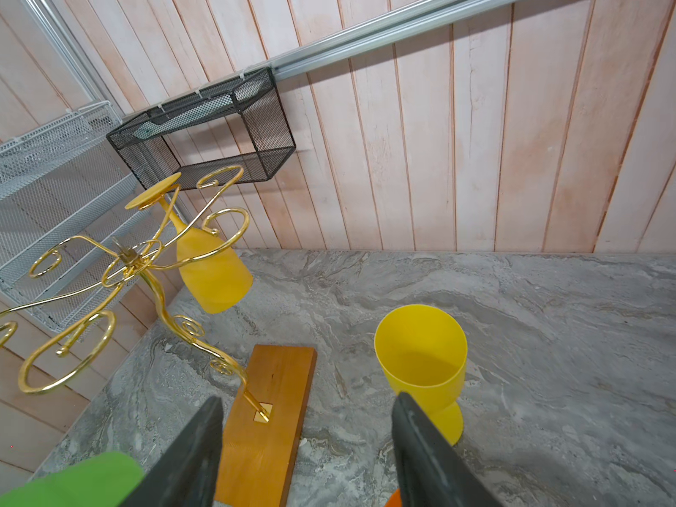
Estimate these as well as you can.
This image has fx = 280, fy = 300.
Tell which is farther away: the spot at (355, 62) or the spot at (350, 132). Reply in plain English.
That's the spot at (350, 132).
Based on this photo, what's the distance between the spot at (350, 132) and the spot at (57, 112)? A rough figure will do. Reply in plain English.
Roughly 64cm in a straight line.
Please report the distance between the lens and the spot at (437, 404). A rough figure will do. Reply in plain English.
I'd estimate 29cm.
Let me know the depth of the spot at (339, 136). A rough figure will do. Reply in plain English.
Its depth is about 54cm.
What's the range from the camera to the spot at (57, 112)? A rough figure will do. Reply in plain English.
About 55cm from the camera.
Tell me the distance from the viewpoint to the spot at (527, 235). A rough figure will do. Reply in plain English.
55cm, roughly.
